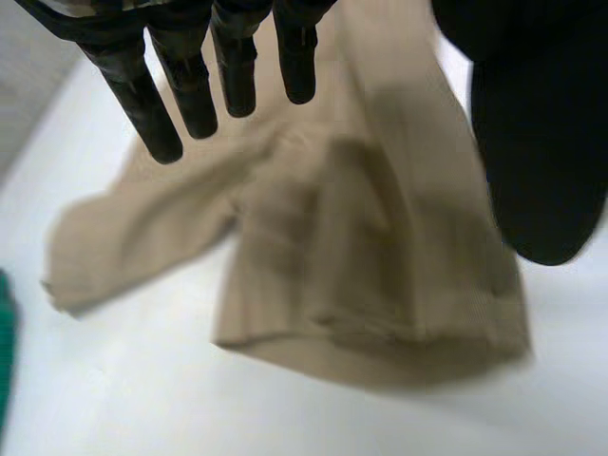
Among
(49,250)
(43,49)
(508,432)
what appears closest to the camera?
(508,432)

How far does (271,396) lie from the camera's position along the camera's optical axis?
23.2 cm

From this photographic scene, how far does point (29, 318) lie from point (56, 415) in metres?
0.142

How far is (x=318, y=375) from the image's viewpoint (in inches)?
8.76

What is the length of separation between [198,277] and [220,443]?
12.5 centimetres

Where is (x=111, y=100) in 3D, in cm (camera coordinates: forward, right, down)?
(57.4, -30.0, -20.3)

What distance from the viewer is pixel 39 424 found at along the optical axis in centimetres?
32.3

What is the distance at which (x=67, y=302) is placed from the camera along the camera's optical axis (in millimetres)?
376

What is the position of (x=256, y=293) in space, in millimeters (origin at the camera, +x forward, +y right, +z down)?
(263, -34, 44)

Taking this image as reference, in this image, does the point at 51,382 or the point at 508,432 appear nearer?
the point at 508,432

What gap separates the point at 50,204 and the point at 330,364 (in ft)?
1.597

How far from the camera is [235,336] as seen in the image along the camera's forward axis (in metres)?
0.258

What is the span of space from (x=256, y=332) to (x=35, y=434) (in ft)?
0.780

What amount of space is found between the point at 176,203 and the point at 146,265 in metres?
0.064

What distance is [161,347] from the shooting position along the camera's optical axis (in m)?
0.293

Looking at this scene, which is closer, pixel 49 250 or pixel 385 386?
pixel 385 386

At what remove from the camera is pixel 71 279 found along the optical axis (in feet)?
1.250

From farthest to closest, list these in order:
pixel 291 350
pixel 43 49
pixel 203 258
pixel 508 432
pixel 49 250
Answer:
pixel 43 49 > pixel 49 250 > pixel 203 258 > pixel 291 350 > pixel 508 432

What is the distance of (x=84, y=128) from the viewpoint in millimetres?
582

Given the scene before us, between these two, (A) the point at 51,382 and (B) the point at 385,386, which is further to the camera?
(A) the point at 51,382

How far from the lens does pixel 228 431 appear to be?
236mm

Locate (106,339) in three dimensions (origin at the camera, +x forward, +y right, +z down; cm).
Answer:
(32.9, -17.6, 9.6)

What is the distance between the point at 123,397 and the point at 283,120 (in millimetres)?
263
